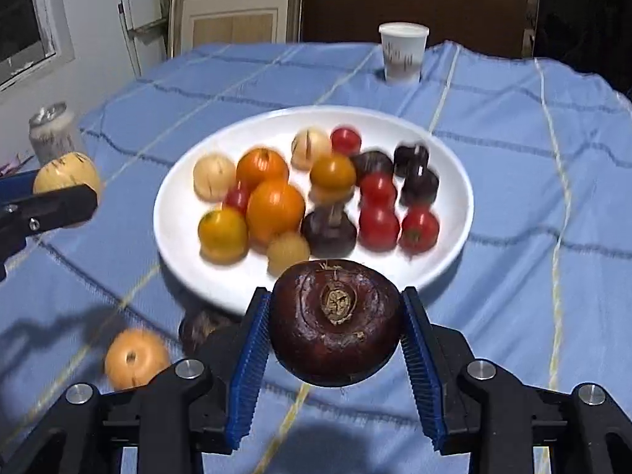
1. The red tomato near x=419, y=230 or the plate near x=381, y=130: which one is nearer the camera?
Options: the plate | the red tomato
the red tomato
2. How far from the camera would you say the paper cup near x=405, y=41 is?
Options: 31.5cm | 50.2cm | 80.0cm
50.2cm
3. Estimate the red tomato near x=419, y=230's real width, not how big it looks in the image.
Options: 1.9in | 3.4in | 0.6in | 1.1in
1.1in
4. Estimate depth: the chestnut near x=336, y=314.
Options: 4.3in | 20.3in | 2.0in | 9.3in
4.3in
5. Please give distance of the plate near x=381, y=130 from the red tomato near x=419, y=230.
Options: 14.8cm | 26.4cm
14.8cm
